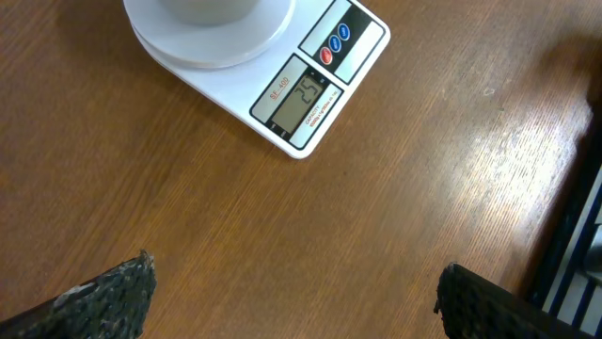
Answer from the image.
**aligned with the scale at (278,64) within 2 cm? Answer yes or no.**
no

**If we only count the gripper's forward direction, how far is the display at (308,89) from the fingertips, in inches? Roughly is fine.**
8 in from the fingertips.

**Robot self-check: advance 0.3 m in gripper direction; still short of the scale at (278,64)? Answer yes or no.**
no

